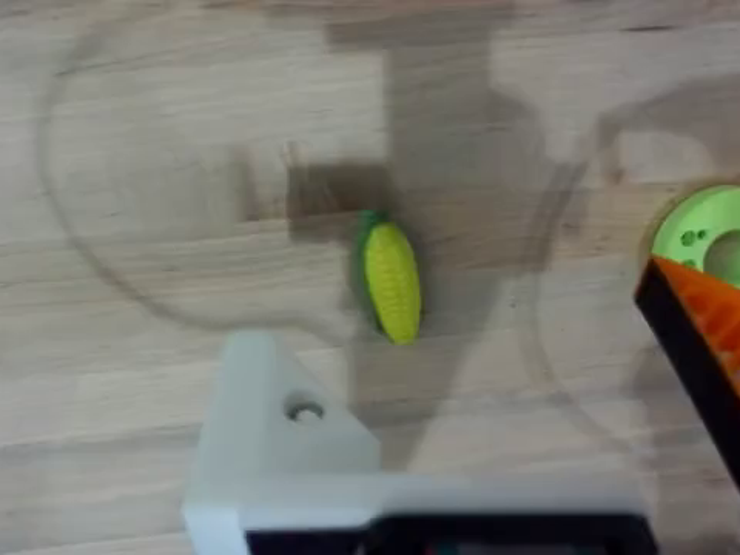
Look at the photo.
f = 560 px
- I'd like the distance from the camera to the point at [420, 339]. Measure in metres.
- about 0.373 metres
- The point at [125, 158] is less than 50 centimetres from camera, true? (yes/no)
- yes
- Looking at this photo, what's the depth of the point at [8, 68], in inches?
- about 12.8 inches
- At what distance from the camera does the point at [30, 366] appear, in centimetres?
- about 36.0 centimetres
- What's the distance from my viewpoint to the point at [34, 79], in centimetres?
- about 32.8 centimetres
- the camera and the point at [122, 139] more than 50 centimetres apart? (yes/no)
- no
